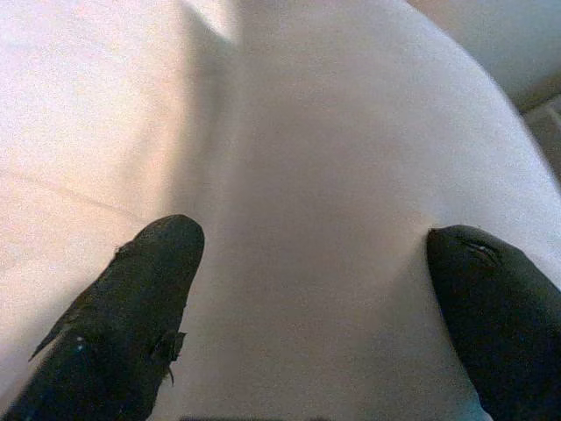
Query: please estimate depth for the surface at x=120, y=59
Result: 0.22 m.
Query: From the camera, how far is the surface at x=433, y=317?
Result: 0.09 m.
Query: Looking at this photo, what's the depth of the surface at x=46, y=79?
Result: 0.18 m.
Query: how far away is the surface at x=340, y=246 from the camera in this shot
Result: 0.10 m.
